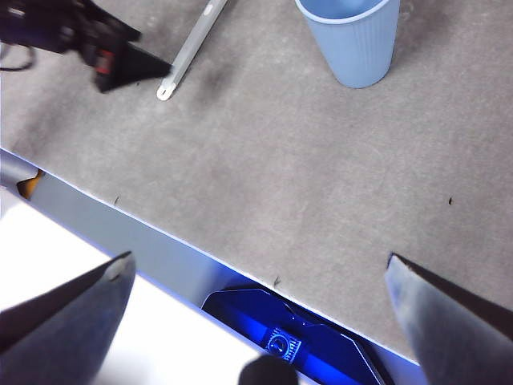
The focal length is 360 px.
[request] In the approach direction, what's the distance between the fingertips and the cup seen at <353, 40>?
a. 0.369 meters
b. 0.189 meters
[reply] b
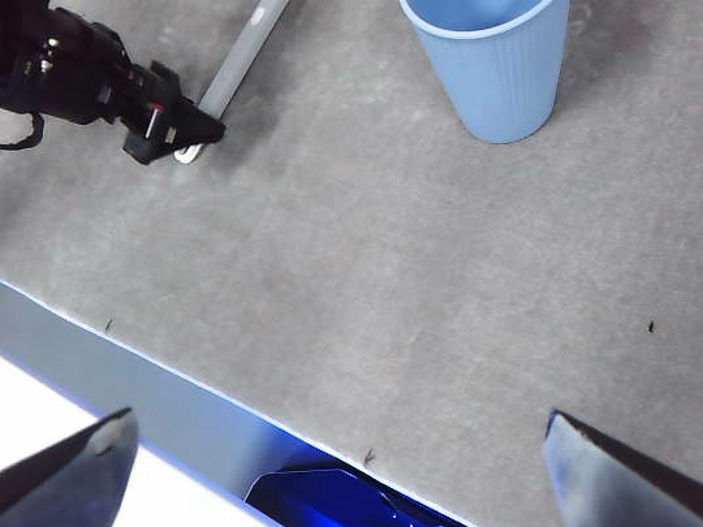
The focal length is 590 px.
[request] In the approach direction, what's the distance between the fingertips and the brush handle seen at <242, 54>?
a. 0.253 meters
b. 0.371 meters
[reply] b
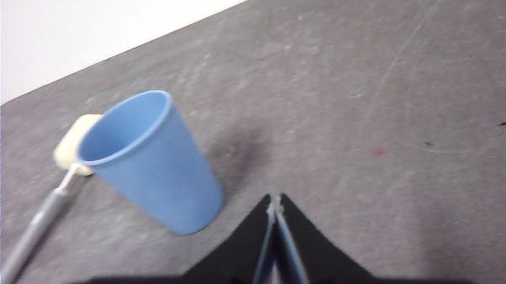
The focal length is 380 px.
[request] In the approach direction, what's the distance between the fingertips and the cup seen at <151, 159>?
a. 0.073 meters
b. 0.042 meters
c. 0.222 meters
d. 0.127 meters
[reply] d
